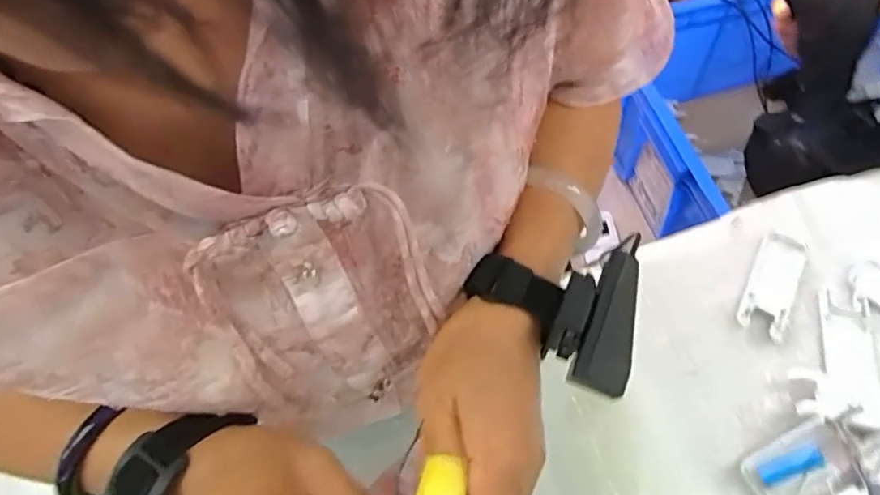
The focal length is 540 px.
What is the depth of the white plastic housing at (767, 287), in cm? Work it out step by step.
Endpoints: (780, 233), (747, 327)
Actual size: about 9.4 cm
Apparent size = sqrt((780 - 747)^2 + (327 - 233)^2) = 100 px
Distance = focal length * actual size / apparent size = 540 * 9.4 / 100 = 50.8 cm
